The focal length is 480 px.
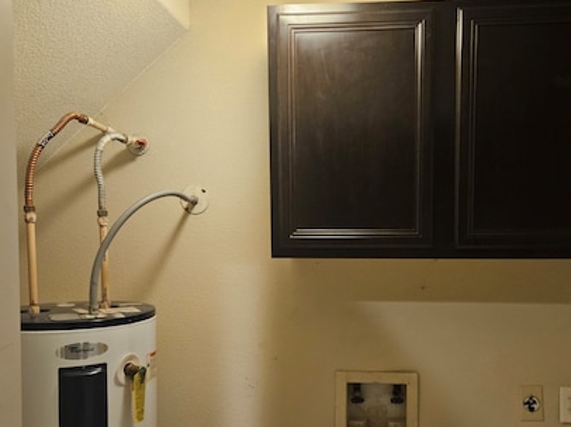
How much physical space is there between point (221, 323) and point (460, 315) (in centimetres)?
76

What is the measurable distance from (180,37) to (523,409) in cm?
157

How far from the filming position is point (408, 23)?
1198mm

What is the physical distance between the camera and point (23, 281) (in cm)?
166

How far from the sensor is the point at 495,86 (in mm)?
1142

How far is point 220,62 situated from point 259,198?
0.44 metres

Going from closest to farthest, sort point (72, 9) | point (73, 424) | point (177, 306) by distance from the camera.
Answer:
point (73, 424) < point (72, 9) < point (177, 306)

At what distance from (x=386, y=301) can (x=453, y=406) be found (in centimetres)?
39

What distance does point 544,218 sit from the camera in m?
1.12

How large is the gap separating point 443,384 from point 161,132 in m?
1.20

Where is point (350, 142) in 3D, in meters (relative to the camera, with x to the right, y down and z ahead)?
(0.17, -0.18, 1.22)

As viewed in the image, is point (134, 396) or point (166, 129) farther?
point (166, 129)

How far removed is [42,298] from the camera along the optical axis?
1.68 meters

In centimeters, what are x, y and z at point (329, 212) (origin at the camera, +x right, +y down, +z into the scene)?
(12, 0, 124)

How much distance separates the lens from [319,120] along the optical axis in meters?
1.24

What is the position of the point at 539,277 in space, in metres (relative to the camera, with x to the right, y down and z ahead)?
(0.77, 0.19, 1.36)

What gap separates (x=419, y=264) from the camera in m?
1.44

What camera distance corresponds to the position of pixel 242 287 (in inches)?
61.2

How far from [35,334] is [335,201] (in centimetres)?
74

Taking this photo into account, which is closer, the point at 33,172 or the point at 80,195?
the point at 33,172

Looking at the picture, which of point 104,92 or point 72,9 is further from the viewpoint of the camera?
point 104,92

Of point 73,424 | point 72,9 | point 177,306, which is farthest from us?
point 177,306

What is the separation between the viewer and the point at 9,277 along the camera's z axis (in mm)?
782
